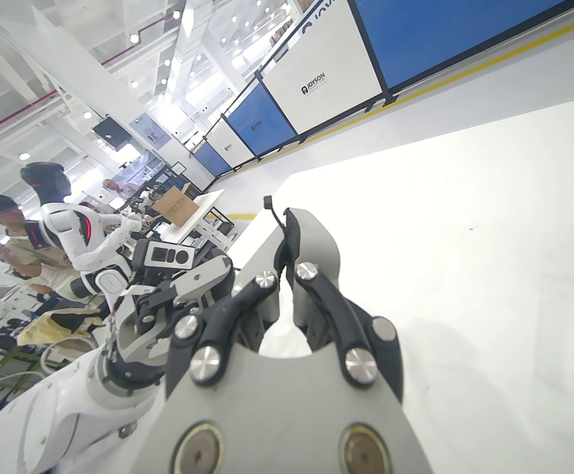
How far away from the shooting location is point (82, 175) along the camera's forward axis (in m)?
3.997

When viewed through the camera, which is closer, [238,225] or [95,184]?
[238,225]

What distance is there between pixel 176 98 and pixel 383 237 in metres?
5.914

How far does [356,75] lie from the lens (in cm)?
210.1

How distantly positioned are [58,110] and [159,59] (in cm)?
209.2

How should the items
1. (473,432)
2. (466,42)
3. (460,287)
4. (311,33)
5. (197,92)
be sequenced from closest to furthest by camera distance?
1. (473,432)
2. (460,287)
3. (466,42)
4. (311,33)
5. (197,92)

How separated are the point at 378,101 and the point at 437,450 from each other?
2.754 metres

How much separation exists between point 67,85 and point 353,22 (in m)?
3.856

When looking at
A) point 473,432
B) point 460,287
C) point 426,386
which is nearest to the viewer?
point 473,432

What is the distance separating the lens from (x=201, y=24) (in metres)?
3.833

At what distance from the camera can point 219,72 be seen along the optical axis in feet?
14.782

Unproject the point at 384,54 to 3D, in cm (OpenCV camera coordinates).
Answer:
(86.5, -156.5, 184.8)

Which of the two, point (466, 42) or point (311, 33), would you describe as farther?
point (311, 33)

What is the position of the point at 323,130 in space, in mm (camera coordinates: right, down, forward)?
(460, -1318, 2804)

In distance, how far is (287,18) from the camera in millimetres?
4064

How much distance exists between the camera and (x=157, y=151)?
4.302 meters

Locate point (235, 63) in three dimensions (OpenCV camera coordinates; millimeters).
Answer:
(-1203, -3559, 4396)

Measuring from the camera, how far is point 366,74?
2051mm

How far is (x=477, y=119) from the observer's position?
4.099 feet

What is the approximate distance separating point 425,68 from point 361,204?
2.211 m

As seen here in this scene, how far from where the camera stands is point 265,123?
3.313 m

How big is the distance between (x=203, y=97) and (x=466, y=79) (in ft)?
16.334

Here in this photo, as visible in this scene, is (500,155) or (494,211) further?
(500,155)
